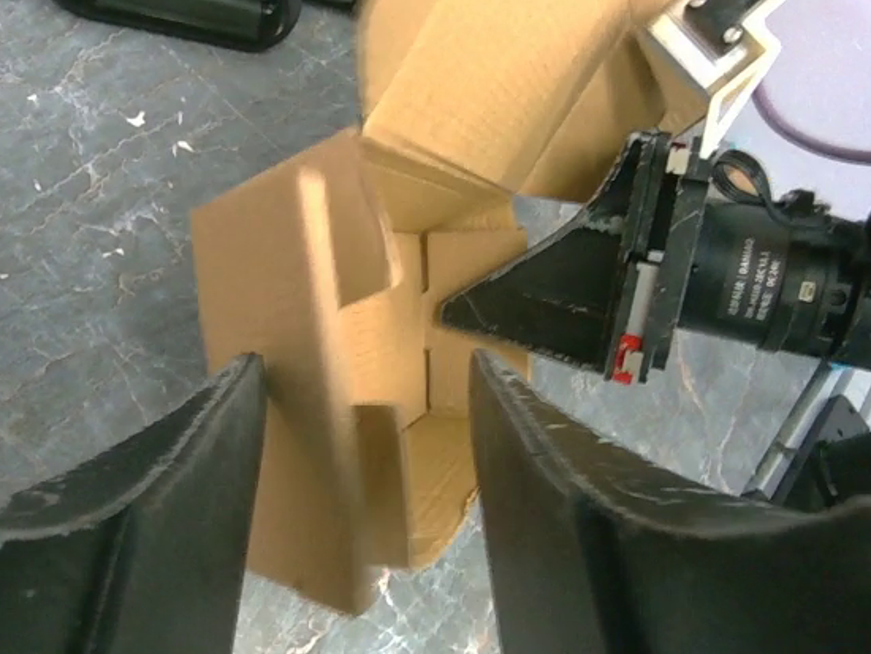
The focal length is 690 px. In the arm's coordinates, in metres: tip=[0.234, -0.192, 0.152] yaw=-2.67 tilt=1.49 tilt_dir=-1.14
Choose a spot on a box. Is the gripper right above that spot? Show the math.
Box: at (346, 211)
Where the gripper would land: (180, 524)
Offset right in the image ≈ -0.011 m (as if seen from straight overhead; perspective puts the point's pixel right of the landing spot)
Offset up in the image ≈ 0.031 m
Image right, in the arm's axes = (cos(yaw), sin(yaw)) = (cos(-2.67), sin(-2.67)) = (-0.891, -0.454)
Image up, in the arm's axes = (-sin(yaw), cos(yaw)) = (0.454, -0.891)
Move = offset right · image right + offset up · image up = -0.011 · (-0.891, -0.454) + 0.031 · (0.454, -0.891) = (0.024, -0.023) m
New position = tip + move = (0.234, -0.192) + (0.024, -0.023) = (0.258, -0.215) m
Length of the move = √(0.024² + (-0.023)²) = 0.033 m
Lined up (within 0.02 m)? 0.033 ≥ 0.02, so no
